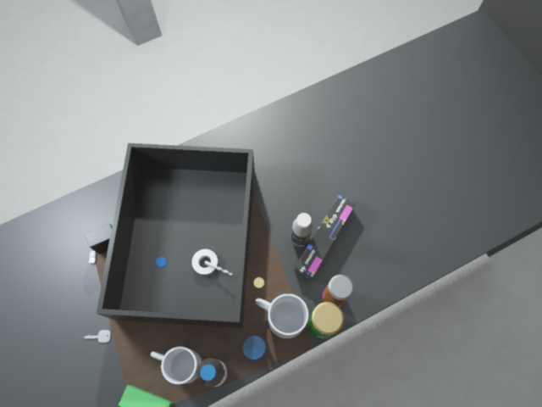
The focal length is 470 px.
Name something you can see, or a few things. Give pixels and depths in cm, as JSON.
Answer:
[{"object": "mug", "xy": [285, 315], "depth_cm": 109.3}]

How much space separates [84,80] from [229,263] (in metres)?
1.622

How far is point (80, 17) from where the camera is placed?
8.041ft

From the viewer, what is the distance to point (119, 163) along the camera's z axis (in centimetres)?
215.8

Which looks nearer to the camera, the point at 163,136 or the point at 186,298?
the point at 186,298

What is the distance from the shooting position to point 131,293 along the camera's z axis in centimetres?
111.2

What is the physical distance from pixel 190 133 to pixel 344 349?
1.180m

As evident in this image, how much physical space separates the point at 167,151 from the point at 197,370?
504mm

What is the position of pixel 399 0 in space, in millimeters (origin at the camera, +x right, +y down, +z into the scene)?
(679, -1074, 2487)

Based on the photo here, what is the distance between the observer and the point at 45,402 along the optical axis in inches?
40.70

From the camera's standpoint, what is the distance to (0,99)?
7.472 feet

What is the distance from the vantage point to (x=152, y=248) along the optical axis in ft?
3.775

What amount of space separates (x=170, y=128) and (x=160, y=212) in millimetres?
1122

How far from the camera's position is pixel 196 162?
1178mm

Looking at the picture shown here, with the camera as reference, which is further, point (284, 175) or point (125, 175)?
point (284, 175)

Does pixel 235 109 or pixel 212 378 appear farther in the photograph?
pixel 235 109

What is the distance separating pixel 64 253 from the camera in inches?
45.32

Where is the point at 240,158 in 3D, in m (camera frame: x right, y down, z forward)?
(-0.073, -0.108, 1.144)
